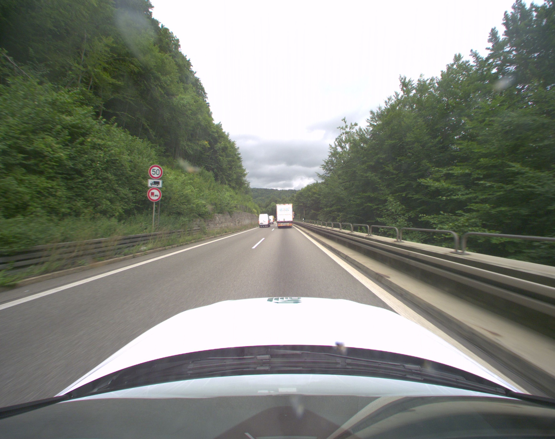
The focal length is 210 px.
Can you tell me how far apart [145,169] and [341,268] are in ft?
44.8

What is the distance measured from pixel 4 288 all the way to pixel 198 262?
169 inches

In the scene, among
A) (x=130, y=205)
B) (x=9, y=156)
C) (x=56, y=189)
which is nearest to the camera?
(x=9, y=156)

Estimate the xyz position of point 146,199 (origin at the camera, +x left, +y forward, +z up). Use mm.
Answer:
(7870, 12153, 1097)

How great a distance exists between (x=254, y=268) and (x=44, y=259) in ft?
18.8

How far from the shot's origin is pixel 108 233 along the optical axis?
26.5ft

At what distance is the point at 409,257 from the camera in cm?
485

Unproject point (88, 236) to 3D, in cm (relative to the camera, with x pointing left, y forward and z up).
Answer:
(624, 673, -58)

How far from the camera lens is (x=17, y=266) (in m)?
5.09

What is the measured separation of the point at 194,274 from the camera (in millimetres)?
5821

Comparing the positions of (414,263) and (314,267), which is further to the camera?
(314,267)

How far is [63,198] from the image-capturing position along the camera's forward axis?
303 inches

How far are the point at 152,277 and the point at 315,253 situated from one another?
6.09 m

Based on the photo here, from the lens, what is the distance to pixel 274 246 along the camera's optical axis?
11381 mm

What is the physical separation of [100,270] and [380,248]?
28.3 feet

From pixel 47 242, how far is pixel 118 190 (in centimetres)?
497

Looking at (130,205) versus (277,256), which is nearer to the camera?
(277,256)

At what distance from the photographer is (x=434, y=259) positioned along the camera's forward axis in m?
3.91

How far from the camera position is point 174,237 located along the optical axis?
38.7ft

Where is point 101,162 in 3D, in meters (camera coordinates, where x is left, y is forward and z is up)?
(8.09, 9.32, 2.45)

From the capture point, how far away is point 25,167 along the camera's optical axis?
24.9 ft

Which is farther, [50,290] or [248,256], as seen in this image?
[248,256]

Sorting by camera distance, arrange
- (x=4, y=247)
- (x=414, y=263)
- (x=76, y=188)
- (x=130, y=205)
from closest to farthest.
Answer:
(x=414, y=263) → (x=4, y=247) → (x=76, y=188) → (x=130, y=205)
